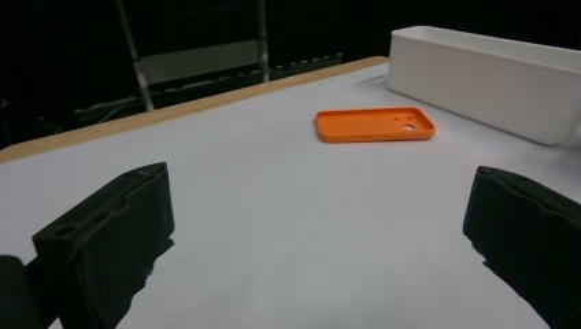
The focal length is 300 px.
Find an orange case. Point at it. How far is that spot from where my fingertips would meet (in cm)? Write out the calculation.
Where the fingertips would meet: at (315, 184), depth ≈ 11.4 cm
Orange case: at (396, 124), depth ≈ 41.7 cm
Ahead = object depth - fingertip depth = 41.7 - 11.4 = 30.3 cm
Right of the fingertips ≈ 13.9 cm
Down from the fingertips ≈ -6.5 cm
Straight-line distance = sqrt(ahead^2 + right^2 + down^2) = sqrt(30.3^2 + 13.9^2 + (-6.5)^2) = 34.0 cm
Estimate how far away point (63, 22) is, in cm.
154.8
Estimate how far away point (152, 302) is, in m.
0.21
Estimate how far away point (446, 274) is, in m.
0.22
